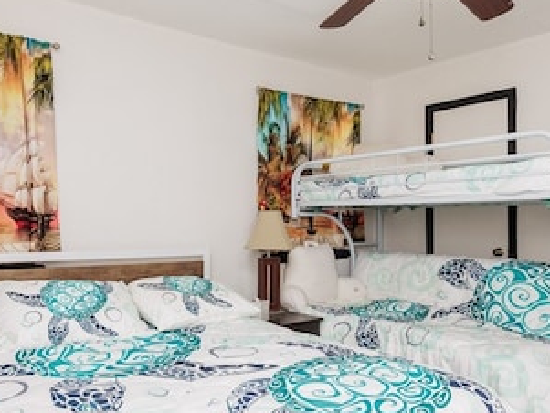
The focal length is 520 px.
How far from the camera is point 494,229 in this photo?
3.80m

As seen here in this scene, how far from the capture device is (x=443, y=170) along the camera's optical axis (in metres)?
2.92

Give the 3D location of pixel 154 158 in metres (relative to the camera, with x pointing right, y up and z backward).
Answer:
(-0.78, 0.31, -3.29)

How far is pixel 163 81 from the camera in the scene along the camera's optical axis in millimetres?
3358

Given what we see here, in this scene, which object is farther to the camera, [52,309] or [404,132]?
[404,132]

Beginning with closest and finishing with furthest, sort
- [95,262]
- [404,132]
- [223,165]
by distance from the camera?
1. [95,262]
2. [223,165]
3. [404,132]

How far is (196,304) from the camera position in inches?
102

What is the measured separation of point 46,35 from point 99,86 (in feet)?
1.26

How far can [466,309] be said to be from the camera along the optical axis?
3201 millimetres

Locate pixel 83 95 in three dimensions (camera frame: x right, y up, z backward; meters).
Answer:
(-1.13, 0.64, -3.02)

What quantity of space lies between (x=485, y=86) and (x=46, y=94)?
9.87 ft

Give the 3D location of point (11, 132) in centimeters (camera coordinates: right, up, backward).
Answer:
(-139, 39, -271)

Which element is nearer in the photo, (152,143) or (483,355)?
(483,355)

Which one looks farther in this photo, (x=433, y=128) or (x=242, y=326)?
(x=433, y=128)

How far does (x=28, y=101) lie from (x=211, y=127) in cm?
120

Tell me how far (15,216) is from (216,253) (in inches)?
52.1

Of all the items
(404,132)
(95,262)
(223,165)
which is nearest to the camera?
(95,262)

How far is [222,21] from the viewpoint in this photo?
3.26 metres

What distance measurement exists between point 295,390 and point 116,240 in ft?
6.23

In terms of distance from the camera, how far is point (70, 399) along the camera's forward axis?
1.51 metres

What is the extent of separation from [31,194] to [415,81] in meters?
3.09

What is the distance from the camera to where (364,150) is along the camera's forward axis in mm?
4229

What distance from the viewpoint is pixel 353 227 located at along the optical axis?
4332 mm
